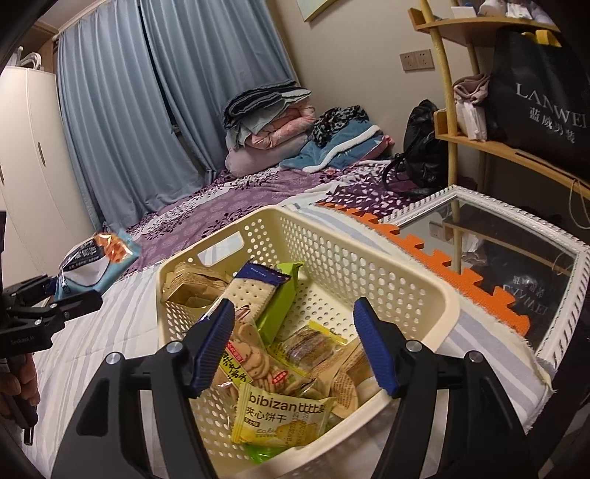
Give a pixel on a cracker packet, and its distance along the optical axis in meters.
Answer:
(250, 290), 0.235 meters

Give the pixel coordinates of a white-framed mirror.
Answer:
[497,251]

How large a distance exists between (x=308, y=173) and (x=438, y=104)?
27.78 inches

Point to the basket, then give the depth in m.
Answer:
[412, 294], 0.153 m

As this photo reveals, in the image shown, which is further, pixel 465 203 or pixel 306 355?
pixel 465 203

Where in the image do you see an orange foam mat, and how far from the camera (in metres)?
(442,265), 0.268 metres

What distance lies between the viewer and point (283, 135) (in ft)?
4.116

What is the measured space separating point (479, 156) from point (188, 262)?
0.927 metres

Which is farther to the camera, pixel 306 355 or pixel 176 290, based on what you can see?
pixel 176 290

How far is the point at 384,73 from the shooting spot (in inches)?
31.22

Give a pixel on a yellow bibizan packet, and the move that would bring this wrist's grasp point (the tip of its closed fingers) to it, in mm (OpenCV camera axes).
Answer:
[280, 416], offset (-11, 86, -3)

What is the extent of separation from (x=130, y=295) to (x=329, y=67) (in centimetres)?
155.8

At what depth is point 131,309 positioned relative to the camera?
40.4cm

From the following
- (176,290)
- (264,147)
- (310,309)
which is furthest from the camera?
(264,147)

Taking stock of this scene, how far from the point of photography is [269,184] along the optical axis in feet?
3.495

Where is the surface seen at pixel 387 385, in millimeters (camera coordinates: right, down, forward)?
(33, 50, 64)

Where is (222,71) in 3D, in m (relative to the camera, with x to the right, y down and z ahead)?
(-0.543, -1.306, 1.303)

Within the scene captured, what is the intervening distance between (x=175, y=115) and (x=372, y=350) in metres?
1.657

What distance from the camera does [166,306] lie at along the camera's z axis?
0.682 ft

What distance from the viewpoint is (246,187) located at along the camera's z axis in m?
1.181

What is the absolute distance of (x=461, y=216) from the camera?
0.368m

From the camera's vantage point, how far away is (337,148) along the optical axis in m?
1.066
